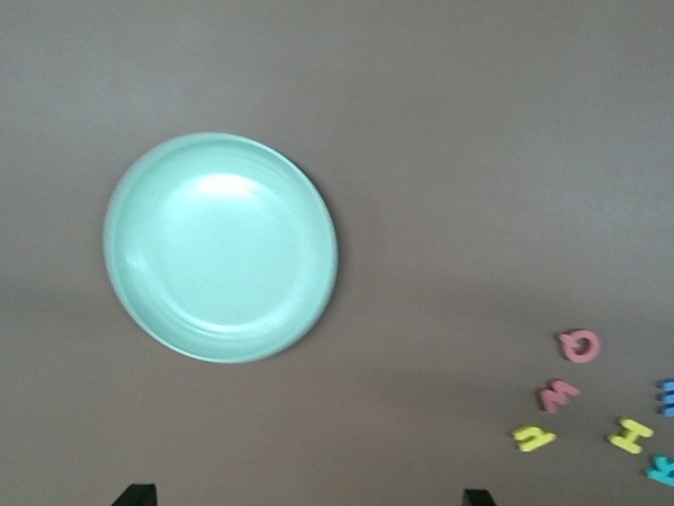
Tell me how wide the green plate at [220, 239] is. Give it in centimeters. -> 20.2 centimeters
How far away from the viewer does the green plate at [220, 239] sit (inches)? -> 18.5 inches
